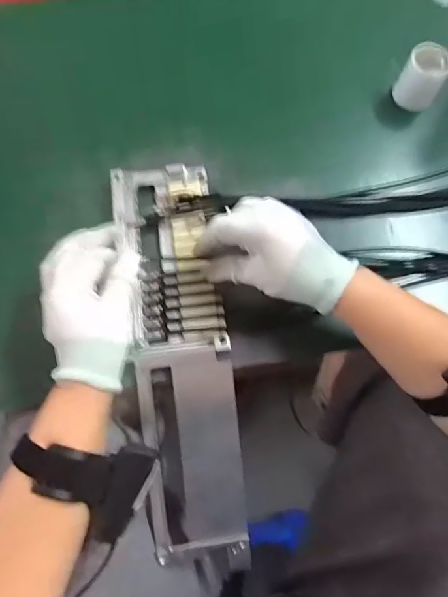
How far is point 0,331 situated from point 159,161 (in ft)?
1.193

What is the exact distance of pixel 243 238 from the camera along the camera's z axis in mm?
345

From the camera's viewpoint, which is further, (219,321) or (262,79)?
(262,79)

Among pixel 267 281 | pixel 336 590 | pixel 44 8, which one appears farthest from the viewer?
pixel 44 8

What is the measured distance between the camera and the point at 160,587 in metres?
0.384

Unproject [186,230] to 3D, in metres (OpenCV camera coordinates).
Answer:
(-0.038, -0.069, 0.426)

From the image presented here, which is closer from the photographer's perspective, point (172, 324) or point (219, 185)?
point (172, 324)

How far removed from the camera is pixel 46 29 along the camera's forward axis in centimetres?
59.9

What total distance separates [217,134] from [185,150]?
59 mm

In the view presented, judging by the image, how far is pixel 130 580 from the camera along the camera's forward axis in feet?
1.227

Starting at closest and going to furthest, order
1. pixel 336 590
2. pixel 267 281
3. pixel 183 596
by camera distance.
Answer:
pixel 267 281 < pixel 183 596 < pixel 336 590

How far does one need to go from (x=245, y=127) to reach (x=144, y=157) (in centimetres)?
17.5

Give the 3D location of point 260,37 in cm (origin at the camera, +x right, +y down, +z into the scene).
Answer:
(5.3, -37.3, 59.7)

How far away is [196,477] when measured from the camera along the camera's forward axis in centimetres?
39.6

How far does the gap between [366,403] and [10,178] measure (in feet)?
1.902

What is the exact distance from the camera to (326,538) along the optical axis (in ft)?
1.516

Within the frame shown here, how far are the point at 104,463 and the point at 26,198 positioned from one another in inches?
18.50

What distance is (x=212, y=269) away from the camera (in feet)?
1.240

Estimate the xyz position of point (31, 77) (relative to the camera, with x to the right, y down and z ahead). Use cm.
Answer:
(-28.0, -32.1, 60.7)

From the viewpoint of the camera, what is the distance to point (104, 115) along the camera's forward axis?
2.191 ft

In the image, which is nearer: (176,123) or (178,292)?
(178,292)

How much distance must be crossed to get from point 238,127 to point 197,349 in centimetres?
41.9

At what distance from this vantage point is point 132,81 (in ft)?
2.149
